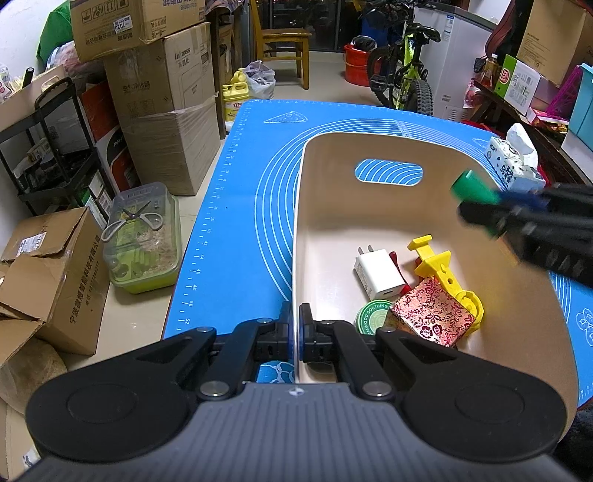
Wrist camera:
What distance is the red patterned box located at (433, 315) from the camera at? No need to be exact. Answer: Estimated at 0.20 meters.
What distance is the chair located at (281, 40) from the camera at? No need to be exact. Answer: Estimated at 1.51 meters.
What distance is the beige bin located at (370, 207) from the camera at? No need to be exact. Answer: Estimated at 0.32 meters.
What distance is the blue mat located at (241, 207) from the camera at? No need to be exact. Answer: Estimated at 0.35 meters.
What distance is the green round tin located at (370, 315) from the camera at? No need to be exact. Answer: Estimated at 0.24 meters.
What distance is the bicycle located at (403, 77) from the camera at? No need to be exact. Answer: Estimated at 0.89 meters.
